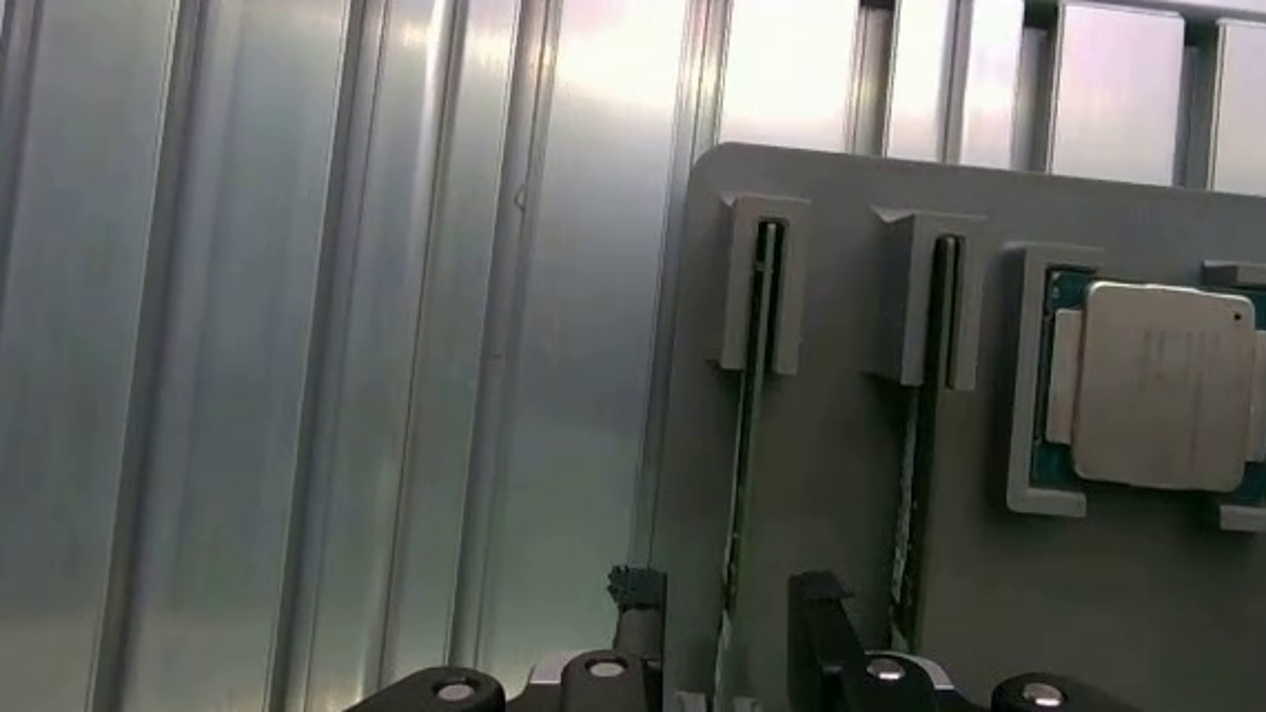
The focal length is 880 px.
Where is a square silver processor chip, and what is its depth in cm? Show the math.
Pixel: (1167, 384)
Edge pixels: (1156, 486), (1172, 287)
Size in the image = √((1172 - 1156)² + (486 - 287)²) = 200 px
Physical size ≈ 4.3 cm
Depth = focal length × physical size / size in the image = 880 × 4.3 / 200 = 18.9 cm
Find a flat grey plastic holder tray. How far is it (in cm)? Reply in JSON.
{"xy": [832, 227], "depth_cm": 19.9}
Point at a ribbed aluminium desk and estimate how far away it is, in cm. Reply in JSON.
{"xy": [311, 282], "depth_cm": 20.0}
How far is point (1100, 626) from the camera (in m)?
0.195
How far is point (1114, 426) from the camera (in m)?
0.185
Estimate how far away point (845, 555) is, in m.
0.194
